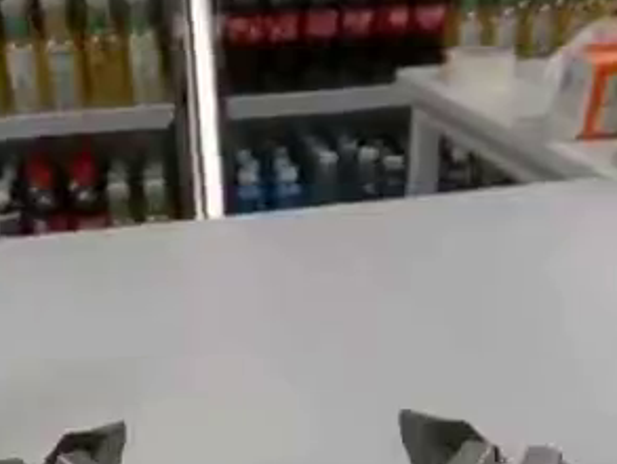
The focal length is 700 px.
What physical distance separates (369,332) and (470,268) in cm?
11.9

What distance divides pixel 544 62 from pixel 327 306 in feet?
3.094

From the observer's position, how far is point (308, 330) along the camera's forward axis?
0.423m

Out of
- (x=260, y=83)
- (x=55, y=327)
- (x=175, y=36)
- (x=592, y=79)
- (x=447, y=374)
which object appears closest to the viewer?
(x=447, y=374)

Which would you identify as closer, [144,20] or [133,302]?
[133,302]

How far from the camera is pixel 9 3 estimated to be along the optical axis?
1.199m

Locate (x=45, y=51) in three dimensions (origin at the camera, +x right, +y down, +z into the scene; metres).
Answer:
(-0.466, -0.316, 1.219)

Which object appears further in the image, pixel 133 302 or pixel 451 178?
pixel 451 178

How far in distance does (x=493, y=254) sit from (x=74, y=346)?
0.307 meters

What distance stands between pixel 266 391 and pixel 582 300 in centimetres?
22.5

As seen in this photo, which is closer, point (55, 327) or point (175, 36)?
point (55, 327)

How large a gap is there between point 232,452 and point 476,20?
1238mm

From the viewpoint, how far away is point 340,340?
41.3cm

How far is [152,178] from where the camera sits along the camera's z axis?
4.546ft

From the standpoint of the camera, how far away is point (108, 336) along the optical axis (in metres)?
0.414

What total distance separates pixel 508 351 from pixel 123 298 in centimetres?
24.6

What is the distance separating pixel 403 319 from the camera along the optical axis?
0.437 m

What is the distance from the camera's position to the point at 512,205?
0.620m

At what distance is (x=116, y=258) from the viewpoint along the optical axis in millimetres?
515

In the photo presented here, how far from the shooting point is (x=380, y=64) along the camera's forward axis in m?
1.393

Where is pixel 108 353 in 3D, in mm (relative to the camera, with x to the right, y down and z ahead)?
(-118, 71, 396)

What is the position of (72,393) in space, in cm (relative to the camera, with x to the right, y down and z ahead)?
(-12.6, 8.6, 35.8)

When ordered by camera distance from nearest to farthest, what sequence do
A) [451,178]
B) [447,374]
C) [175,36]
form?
[447,374], [175,36], [451,178]
